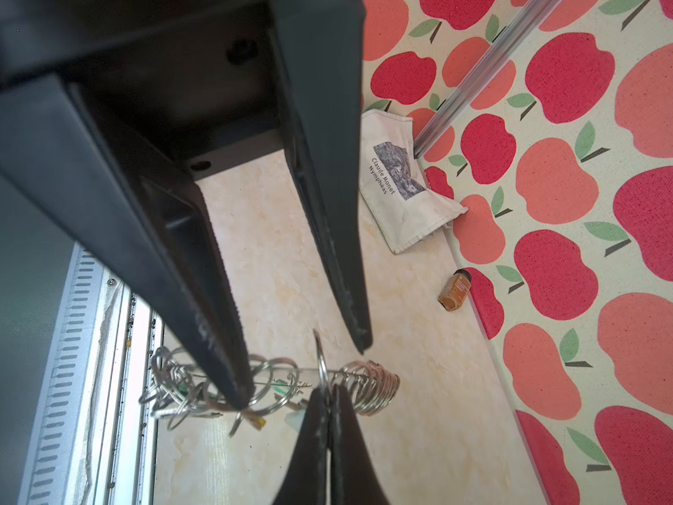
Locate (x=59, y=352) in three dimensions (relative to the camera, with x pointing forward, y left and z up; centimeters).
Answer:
(38.3, 38.2, -12.8)

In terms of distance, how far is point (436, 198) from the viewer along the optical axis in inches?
30.05

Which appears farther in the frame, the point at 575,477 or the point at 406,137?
the point at 406,137

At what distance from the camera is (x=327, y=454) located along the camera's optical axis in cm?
7.0

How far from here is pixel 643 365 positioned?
1.703 ft

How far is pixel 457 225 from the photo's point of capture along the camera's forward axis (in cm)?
84.9

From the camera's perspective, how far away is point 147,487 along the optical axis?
1.218ft

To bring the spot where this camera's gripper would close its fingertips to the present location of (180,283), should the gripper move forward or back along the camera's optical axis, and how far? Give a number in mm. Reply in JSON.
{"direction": "back", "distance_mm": 33}

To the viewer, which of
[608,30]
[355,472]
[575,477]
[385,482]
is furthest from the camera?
[575,477]

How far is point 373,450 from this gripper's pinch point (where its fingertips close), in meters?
0.500

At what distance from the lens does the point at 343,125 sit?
64 mm

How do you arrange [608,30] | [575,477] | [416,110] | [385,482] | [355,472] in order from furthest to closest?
[416,110], [575,477], [608,30], [385,482], [355,472]

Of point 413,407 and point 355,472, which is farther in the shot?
point 413,407

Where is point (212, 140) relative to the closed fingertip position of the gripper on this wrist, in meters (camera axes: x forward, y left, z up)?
(0.000, 0.040, 0.084)

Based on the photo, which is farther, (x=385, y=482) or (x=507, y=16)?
(x=507, y=16)

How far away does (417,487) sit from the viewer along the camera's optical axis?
0.514 meters

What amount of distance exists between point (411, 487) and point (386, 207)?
1.753 feet

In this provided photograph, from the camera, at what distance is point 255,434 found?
1.455 ft

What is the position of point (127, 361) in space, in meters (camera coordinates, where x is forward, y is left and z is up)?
(0.416, 0.310, -0.150)

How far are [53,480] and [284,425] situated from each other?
0.284 meters

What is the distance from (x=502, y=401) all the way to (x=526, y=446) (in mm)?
91

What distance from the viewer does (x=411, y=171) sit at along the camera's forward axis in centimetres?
83.0

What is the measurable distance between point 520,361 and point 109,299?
0.849 m

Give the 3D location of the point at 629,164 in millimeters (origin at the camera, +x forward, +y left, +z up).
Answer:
(527, -534, 151)

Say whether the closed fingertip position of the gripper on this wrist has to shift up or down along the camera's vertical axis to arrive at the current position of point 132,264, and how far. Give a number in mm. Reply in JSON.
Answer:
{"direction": "up", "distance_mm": 44}

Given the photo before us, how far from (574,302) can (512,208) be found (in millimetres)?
230

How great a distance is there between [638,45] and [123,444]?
1023 mm
